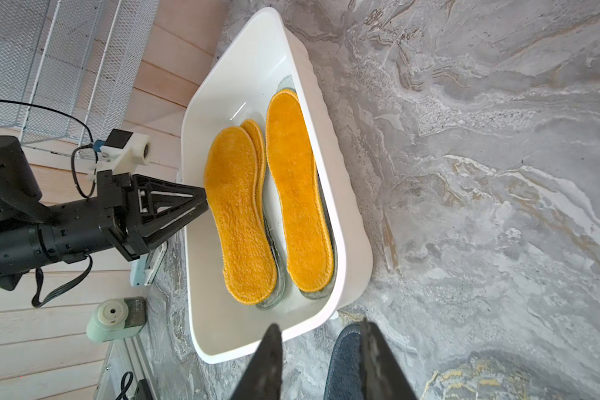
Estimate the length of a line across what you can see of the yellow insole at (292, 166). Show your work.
Physical span ≈ 22.8 cm
Edges: (279, 92), (315, 291)
Span in pixels = √((315 - 279)² + (291 - 92)²) = 202 px
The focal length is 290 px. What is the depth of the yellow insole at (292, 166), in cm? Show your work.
Depth = focal length · physical span / span in pixels = 290 · 22.8 / 202 = 32.7 cm
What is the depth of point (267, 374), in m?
0.07
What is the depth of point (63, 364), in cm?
65.1
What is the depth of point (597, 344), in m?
0.18
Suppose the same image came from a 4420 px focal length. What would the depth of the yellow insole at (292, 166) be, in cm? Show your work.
Depth = focal length · physical span / span in pixels = 4420 · 22.8 / 202 = 498.9 cm
